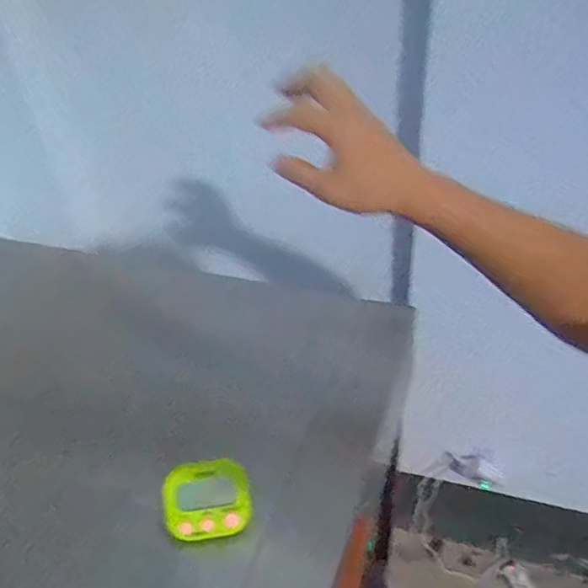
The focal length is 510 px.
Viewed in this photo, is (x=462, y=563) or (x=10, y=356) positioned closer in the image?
(x=10, y=356)

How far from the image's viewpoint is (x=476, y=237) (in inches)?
18.06

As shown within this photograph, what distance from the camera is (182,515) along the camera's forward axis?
41.1 centimetres

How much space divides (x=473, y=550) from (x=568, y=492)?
0.381 metres

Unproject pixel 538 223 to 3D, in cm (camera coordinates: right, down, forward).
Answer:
(21.5, -6.2, 45.1)

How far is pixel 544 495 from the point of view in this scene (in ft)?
4.290

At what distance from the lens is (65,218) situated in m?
0.937

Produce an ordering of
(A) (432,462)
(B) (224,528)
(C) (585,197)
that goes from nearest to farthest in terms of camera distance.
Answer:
(B) (224,528)
(C) (585,197)
(A) (432,462)

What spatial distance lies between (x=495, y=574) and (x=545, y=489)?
0.365m

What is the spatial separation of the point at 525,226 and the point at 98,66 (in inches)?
23.43

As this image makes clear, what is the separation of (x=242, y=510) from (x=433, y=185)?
316 millimetres

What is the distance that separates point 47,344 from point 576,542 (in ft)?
4.823

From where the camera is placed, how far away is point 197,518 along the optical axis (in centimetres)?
41.2

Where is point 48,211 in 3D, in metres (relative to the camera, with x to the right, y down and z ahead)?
(-0.443, -0.150, 0.928)

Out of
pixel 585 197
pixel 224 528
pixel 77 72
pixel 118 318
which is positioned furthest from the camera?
pixel 118 318

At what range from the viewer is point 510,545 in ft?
4.862

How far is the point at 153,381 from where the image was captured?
39.72 inches

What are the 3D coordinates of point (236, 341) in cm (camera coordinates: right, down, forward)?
(-10.8, 8.9, 96.4)

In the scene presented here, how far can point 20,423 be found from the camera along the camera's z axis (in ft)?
2.983

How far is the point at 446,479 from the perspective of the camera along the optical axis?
142.2 cm

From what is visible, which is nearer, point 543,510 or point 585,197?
point 585,197

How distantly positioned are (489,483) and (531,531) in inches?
10.73

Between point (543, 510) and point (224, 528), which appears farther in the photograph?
point (543, 510)
